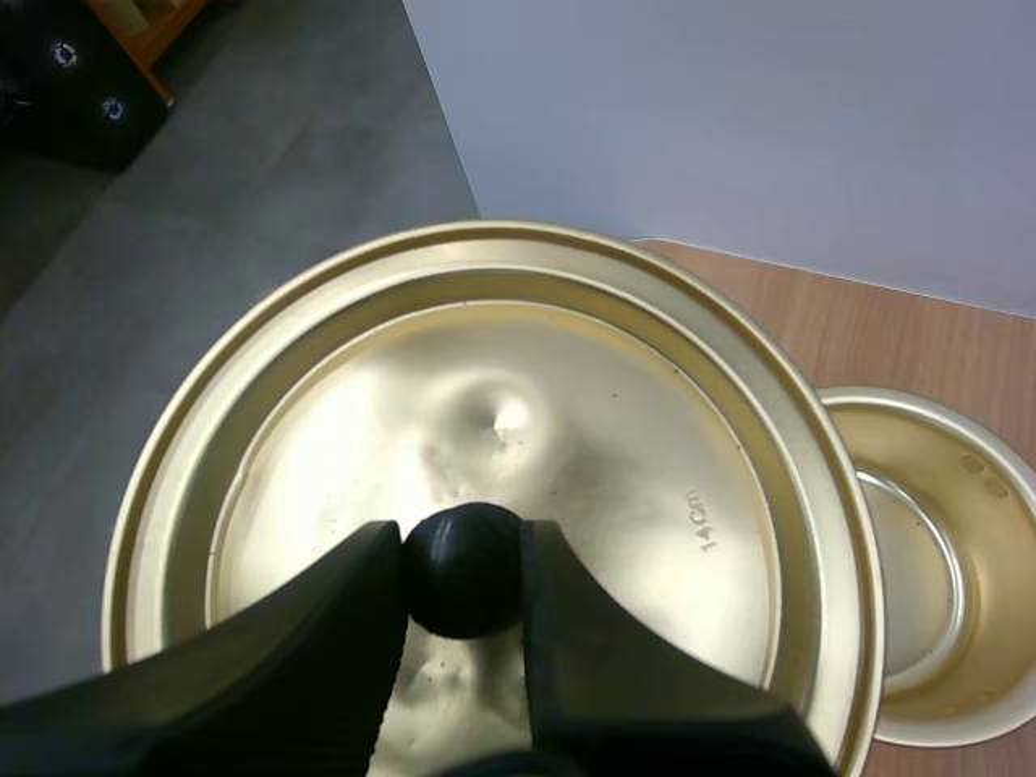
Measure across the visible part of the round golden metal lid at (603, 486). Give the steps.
Actual size ≈ 15.2 cm
Opposite edges: (160, 422), (869, 525)
Apparent size = √((869 − 160)² + (525 − 422)²) = 716 px
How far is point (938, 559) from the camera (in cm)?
34.2
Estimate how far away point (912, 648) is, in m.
0.33
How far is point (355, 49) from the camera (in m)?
1.87
